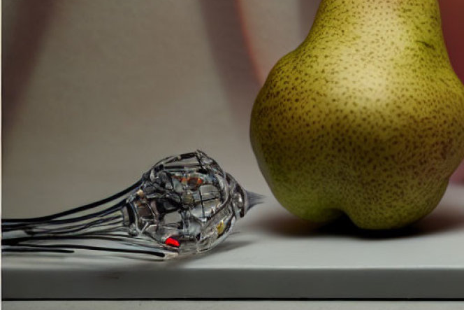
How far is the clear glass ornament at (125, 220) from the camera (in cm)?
57.4
